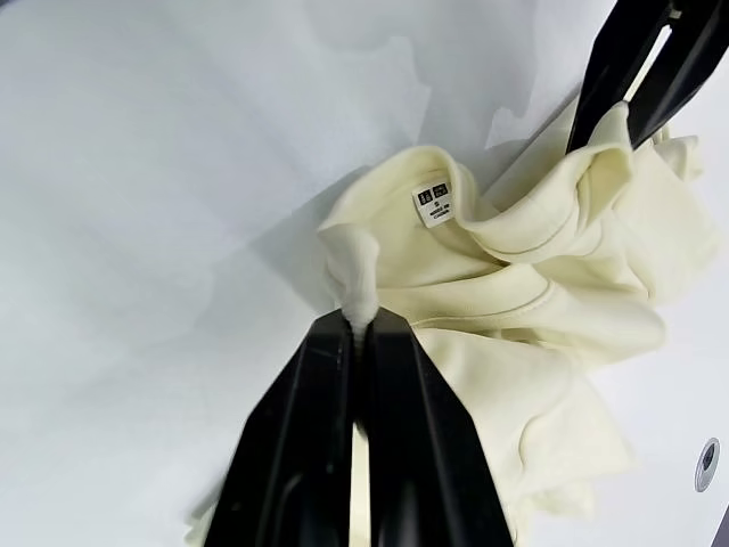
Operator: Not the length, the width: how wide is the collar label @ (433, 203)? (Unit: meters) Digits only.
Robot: 0.014
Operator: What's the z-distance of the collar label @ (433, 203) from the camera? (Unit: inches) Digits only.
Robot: 5.3
